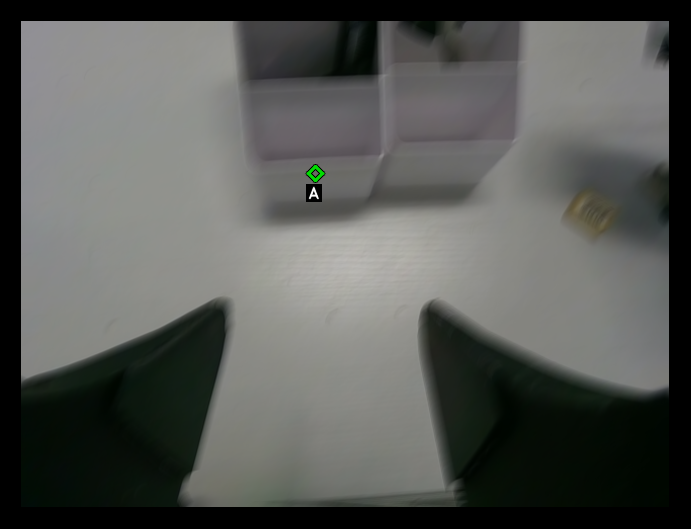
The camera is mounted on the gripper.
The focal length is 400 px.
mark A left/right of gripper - Left
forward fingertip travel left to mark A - 14.5 cm
